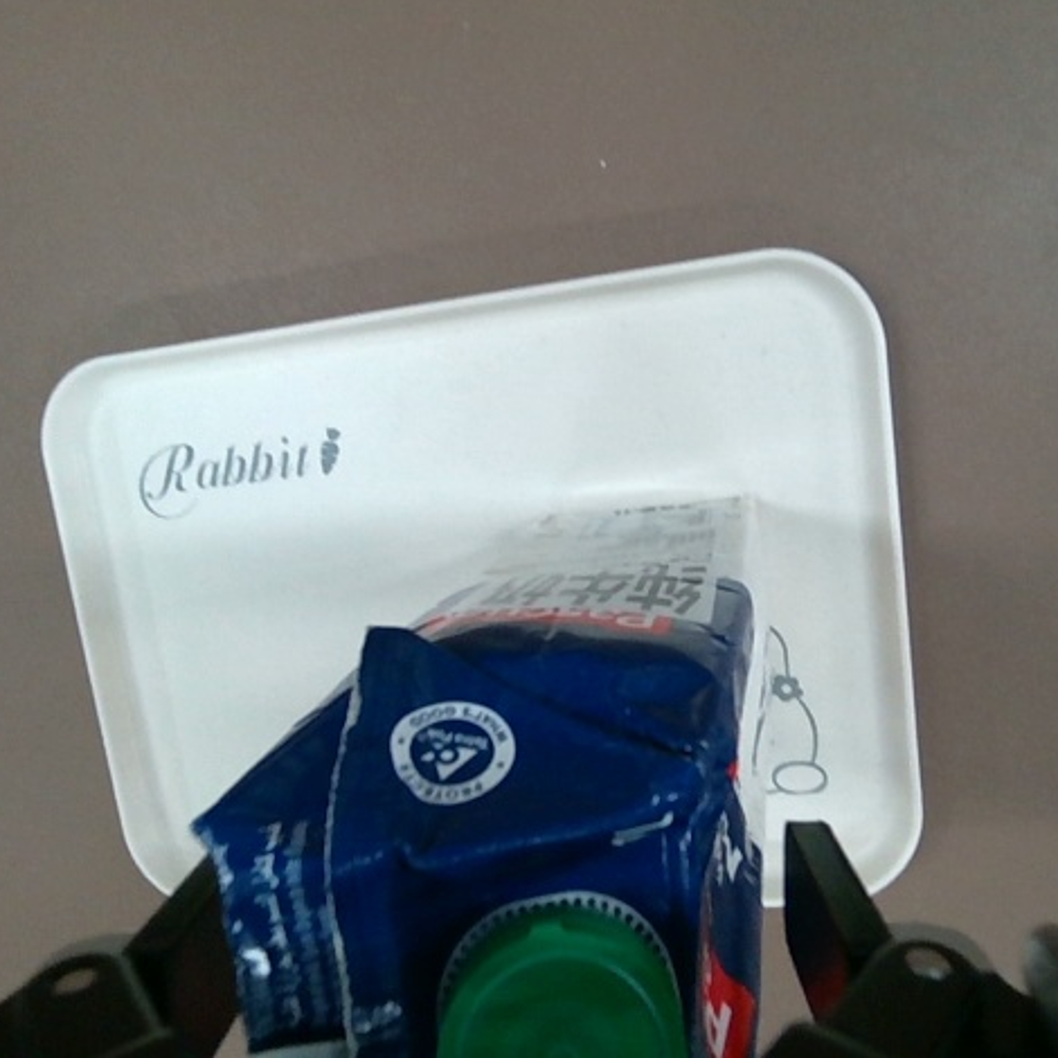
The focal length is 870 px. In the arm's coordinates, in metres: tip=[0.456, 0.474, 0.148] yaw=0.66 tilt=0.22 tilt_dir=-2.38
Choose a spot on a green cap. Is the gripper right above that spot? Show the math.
Green cap: at (563, 980)
Going straight down, the gripper lands at: (642, 635)
Offset right in the picture ≈ 0.021 m (measured in the arm's xy plane; from this camera angle, the point appears left of the landing spot)
Offset up in the picture ≈ 0.016 m (measured in the arm's xy plane; from this camera angle, the point appears below the landing spot)
Picture right, in the arm's axes = (cos(yaw), sin(yaw)) = (cos(0.66), sin(0.66)) = (0.790, 0.613)
Picture up, in the arm's axes = (-sin(yaw), cos(yaw)) = (-0.613, 0.790)
Move = offset right · picture right + offset up · picture up = 0.021 · (0.790, 0.613) + 0.016 · (-0.613, 0.790) = (0.007, 0.026) m
New position = tip + move = (0.456, 0.474) + (0.007, 0.026) = (0.463, 0.500) m
Length of the move = √(0.007² + 0.026²) = 0.027 m
Lined up (within 0.02 m)? 0.027 ≥ 0.02, so no
